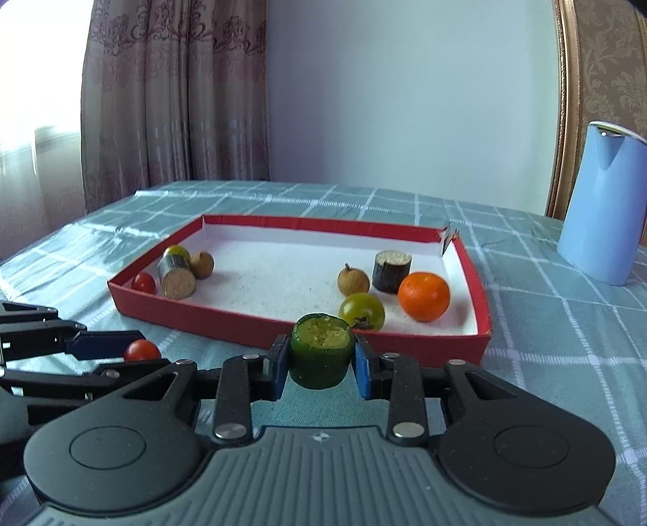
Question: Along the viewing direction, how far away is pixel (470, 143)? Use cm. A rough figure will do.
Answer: 90 centimeters

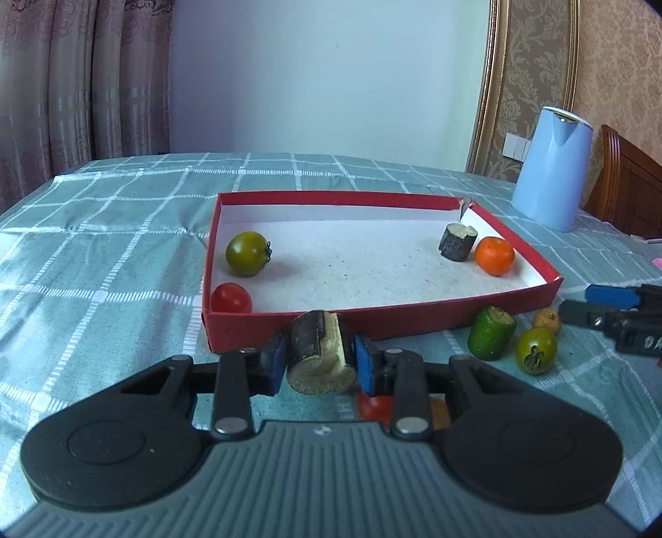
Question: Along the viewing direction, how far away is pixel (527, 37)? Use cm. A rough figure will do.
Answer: 68 centimeters

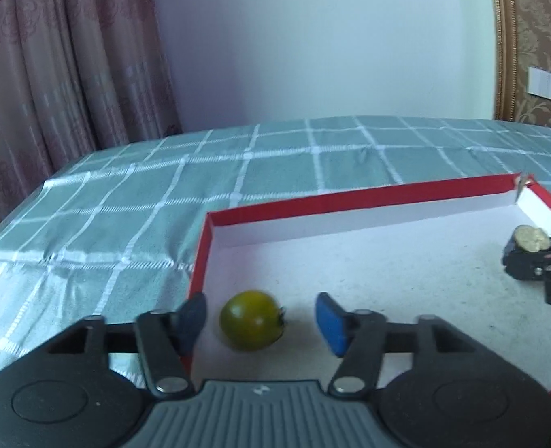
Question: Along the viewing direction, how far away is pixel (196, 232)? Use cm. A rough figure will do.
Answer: 27 centimeters

